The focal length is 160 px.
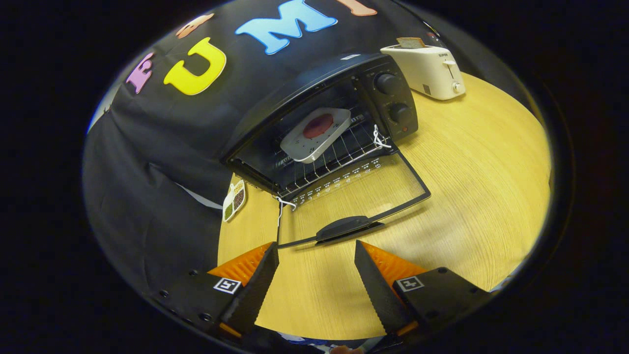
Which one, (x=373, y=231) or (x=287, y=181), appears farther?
(x=287, y=181)

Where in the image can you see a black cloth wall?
(148, 162)

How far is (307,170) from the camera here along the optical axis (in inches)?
11.81

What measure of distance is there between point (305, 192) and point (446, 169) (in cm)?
25.4

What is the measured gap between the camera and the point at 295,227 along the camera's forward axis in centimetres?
26.6

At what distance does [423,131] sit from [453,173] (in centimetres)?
12.1

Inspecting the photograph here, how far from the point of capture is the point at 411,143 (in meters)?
0.239

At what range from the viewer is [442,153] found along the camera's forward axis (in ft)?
0.626

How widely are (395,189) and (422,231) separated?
83 millimetres

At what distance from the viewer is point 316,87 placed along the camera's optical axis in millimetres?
168

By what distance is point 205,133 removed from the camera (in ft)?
1.914

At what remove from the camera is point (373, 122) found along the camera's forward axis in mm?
231

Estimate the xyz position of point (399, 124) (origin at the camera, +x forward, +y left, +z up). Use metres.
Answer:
(0.215, -0.128, 0.101)

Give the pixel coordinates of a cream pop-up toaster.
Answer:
(432,71)

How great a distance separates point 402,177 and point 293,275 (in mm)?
252

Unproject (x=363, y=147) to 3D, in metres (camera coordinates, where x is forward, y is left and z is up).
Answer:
(0.257, -0.075, 0.062)

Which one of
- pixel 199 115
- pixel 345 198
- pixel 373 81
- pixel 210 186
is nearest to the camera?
pixel 373 81

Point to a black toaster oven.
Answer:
[314, 98]

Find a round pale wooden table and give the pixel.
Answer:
[481, 167]

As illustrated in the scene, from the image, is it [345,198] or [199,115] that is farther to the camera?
[199,115]

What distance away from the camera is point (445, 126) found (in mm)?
208
